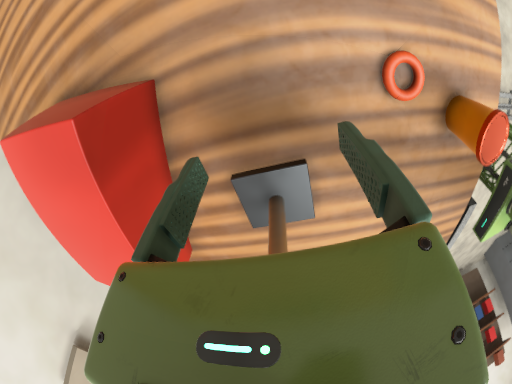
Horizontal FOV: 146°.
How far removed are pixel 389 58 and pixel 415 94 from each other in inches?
2.34

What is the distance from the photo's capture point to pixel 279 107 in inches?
8.90

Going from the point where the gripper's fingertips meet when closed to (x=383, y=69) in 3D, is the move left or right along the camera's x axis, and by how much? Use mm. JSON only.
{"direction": "right", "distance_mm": 142}

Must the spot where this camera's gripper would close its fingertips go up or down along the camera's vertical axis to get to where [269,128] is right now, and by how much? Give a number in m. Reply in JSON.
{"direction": "up", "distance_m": 0.051}

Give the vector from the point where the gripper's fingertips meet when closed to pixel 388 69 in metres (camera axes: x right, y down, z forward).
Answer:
(0.145, -0.113, 0.023)

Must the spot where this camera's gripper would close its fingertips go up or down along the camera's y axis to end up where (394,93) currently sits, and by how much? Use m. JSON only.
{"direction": "up", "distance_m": 0.091}

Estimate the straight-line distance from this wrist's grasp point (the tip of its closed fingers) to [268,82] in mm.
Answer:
116

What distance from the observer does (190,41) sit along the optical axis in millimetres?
175

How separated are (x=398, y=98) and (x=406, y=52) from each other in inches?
2.44

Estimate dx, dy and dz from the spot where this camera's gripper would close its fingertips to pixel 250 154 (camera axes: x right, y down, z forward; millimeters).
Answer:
(-16, -22, 128)

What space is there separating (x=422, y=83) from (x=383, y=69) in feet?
0.20

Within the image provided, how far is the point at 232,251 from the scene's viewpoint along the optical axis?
425 mm

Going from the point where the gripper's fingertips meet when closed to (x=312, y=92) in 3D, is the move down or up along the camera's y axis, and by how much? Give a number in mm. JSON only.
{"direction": "up", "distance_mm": 88}

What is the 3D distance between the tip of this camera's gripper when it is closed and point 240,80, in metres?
0.12

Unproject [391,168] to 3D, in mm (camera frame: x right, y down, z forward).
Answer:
(61, -11, 75)

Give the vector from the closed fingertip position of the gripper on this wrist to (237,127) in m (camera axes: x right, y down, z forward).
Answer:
(-0.032, -0.053, 0.103)

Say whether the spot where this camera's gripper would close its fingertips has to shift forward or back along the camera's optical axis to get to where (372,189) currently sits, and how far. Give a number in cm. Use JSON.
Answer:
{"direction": "back", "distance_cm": 5.9}

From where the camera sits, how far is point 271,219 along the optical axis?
263 millimetres

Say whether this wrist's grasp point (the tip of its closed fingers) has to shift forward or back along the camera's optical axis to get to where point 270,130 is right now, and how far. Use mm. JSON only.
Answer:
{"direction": "forward", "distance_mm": 103}

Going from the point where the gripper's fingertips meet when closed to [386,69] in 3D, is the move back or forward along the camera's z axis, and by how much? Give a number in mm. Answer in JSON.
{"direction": "forward", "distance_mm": 25}
